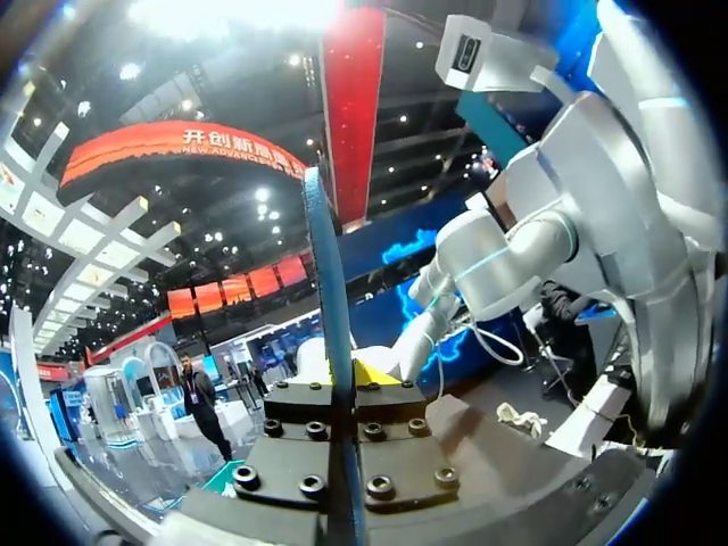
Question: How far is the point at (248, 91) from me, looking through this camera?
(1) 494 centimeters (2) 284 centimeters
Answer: 2

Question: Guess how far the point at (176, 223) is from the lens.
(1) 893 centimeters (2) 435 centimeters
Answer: 2

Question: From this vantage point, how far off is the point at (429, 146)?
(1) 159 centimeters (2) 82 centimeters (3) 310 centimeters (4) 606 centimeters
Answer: 4

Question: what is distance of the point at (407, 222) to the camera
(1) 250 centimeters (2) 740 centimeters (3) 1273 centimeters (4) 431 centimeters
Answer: 1

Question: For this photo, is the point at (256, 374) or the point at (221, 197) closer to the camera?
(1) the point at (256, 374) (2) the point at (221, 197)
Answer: 2

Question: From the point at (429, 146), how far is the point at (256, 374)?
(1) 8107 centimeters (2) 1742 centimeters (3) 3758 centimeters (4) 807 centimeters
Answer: 4

